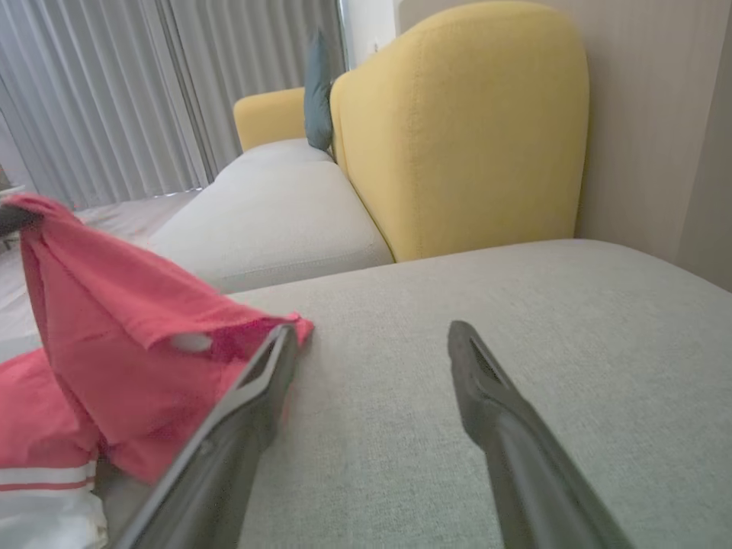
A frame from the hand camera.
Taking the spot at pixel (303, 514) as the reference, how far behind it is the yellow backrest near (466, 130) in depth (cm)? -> About 36 cm
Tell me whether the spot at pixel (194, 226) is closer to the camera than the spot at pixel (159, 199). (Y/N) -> Y
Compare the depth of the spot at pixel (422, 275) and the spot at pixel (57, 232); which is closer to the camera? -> The spot at pixel (57, 232)
